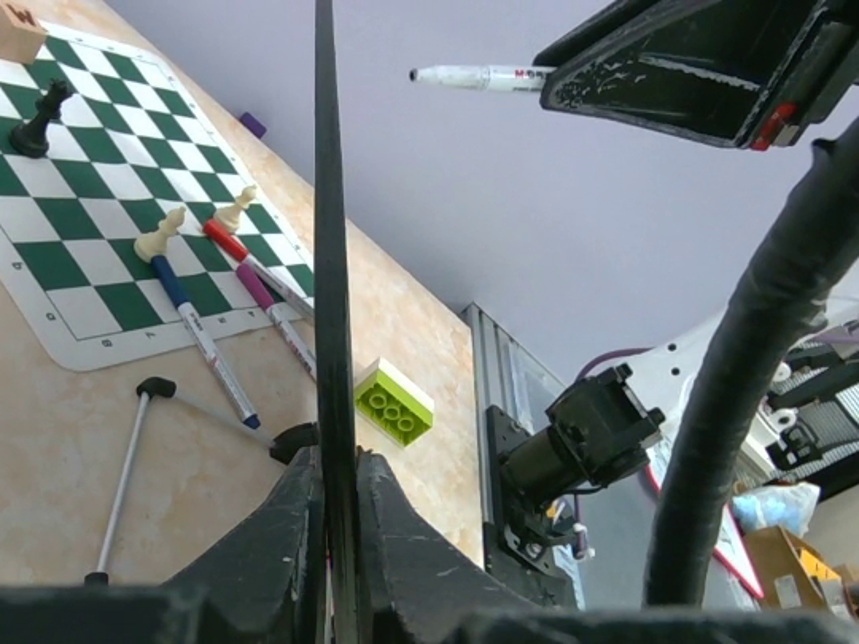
[request] If the two vertical halves of the frame changed places, would the part of the board at pixel (58,210) be found to the right of the centre line?
A: yes
B: no
[reply] A
[request] Nudging the white marker at pixel (474,78) sideways with fingers on its left side in the camera's view: toward the gripper or away from the gripper?
A: away from the gripper
B: toward the gripper
[reply] A
[request] If the white marker at pixel (474,78) were slid left in the camera's view with the gripper held still, would the two get closer?
A: yes
B: no
[reply] A
[request] Suppose the image were accidentally flipped left-to-right. On which side of centre would the board at pixel (58,210) then be, left or right?
A: left
B: right
[reply] B
